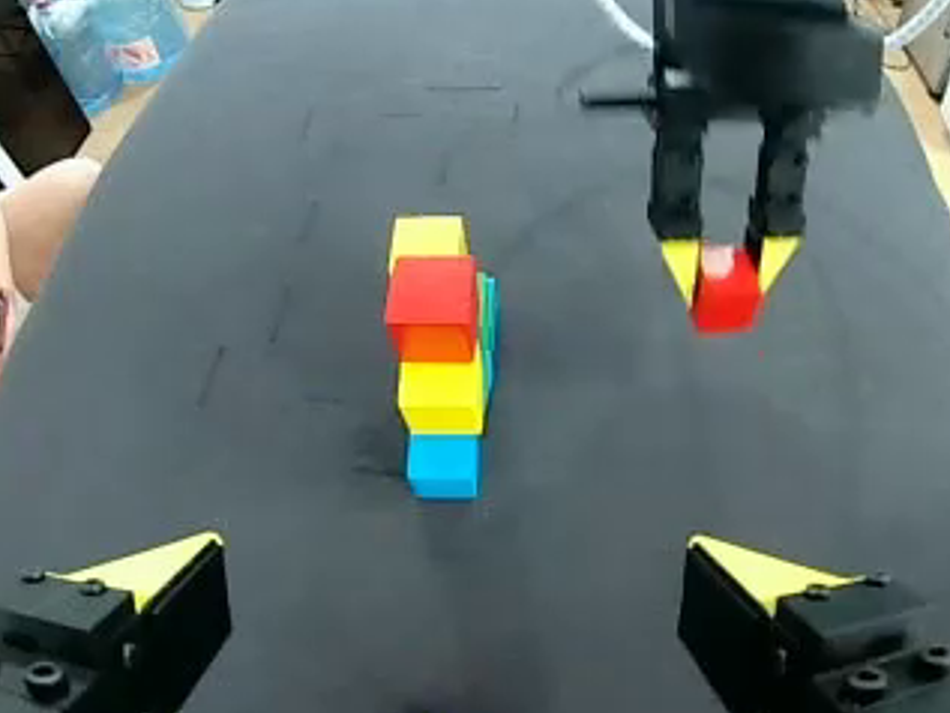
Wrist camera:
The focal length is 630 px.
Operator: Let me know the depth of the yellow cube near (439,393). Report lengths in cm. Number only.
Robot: 23.8
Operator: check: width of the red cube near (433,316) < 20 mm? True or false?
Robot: False
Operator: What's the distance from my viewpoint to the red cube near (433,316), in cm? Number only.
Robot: 22.2
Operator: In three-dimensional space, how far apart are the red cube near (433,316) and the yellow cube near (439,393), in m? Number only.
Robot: 0.033
